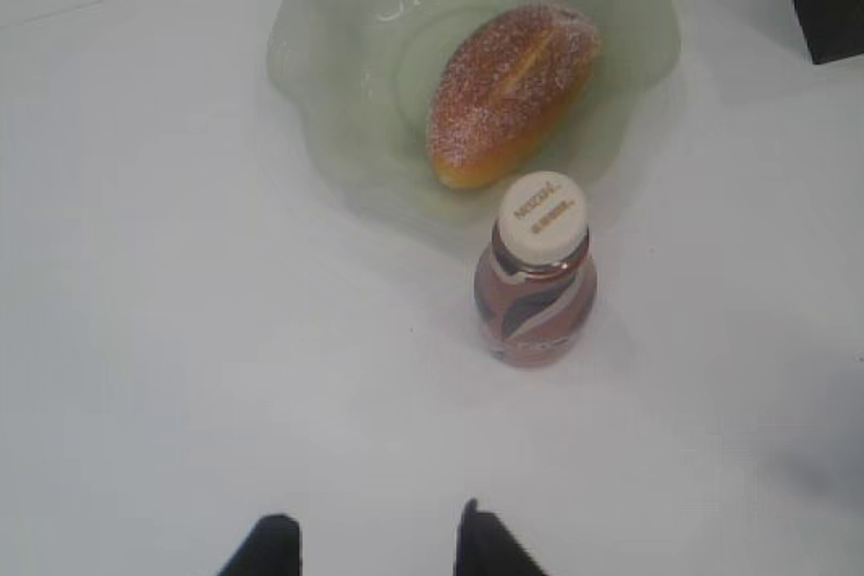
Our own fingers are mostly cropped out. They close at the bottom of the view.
Query: How far ahead of your fingertips is the bread at column 513, row 80, counting only the way the gripper faces, in centimetres?
Result: 33.2
Query: Estimate the left/right move needed to align the gripper with the bread at column 513, row 80. (Unit: centimetres) Positive means right.
Result: 7.3
Query: Check the wrist cam and decide if the hand goes up or down to aim at the bread at column 513, row 80.
Result: up
